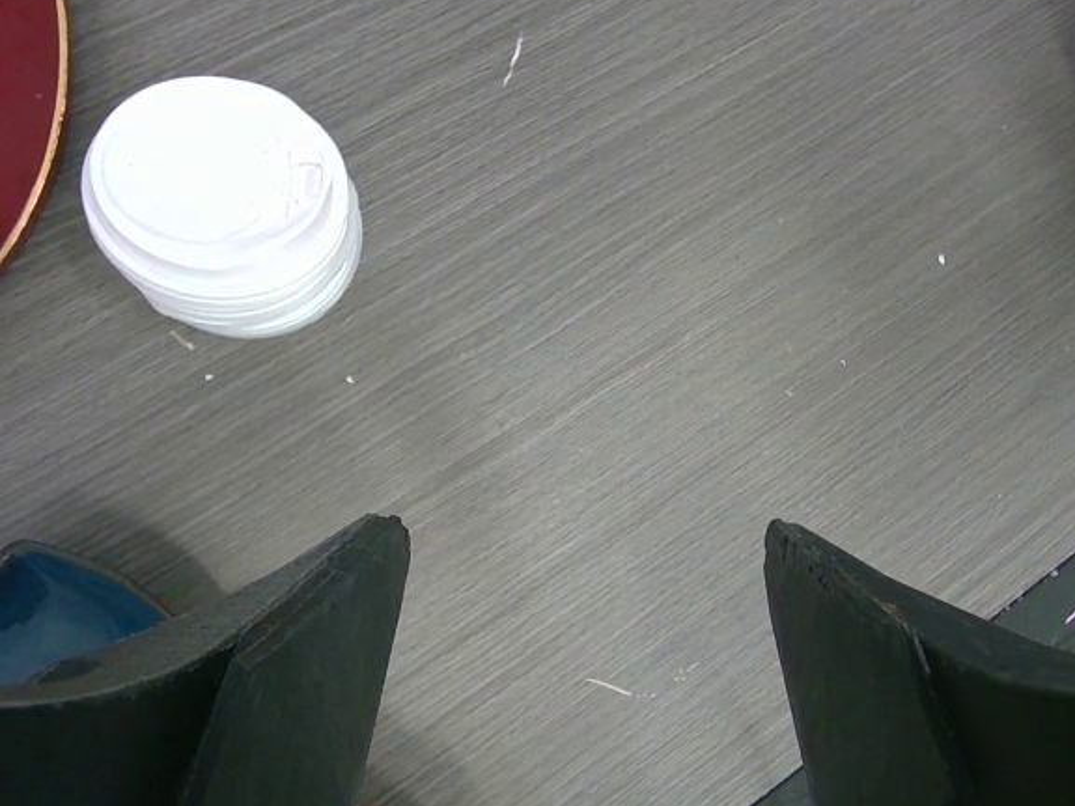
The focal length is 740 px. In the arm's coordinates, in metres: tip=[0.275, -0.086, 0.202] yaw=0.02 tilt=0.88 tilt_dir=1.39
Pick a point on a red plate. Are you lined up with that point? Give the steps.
Red plate: at (30, 144)
Going straight down, the gripper lands at: (487, 468)
Gap right in the picture ~ -0.172 m
Gap up in the picture ~ 0.124 m
Picture right, in the arm's axes = (cos(yaw), sin(yaw)) = (cos(0.02), sin(0.02)) = (1.000, 0.020)
Picture up, in the arm's axes = (-sin(yaw), cos(yaw)) = (-0.020, 1.000)
Move = gap right * picture right + gap up * picture up = -0.172 * (1.000, 0.020) + 0.124 * (-0.020, 1.000) = (-0.174, 0.121) m
Goal = tip + move = (0.275, -0.086) + (-0.174, 0.121) = (0.101, 0.035) m
Distance to move = sqrt((-0.174)**2 + 0.121**2) = 0.212 m
Lined up (within 0.02 m)? 0.212 >= 0.02, so no
